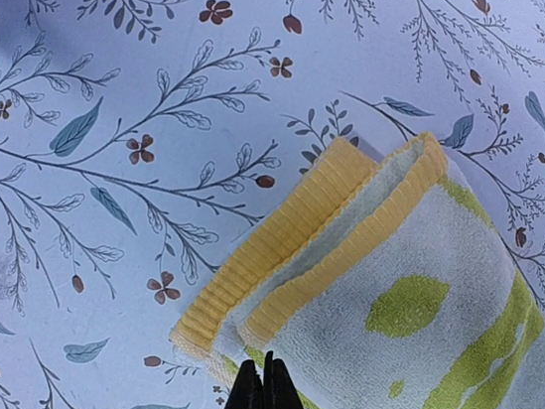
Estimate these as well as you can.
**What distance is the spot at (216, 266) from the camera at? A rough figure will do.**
14 cm

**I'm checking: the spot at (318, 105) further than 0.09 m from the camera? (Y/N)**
Y

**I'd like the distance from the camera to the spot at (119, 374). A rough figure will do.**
13 cm

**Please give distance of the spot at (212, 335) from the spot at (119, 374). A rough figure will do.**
6 cm

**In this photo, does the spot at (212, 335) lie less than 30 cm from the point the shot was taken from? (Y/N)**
Y

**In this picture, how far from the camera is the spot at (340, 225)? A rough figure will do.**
13 cm

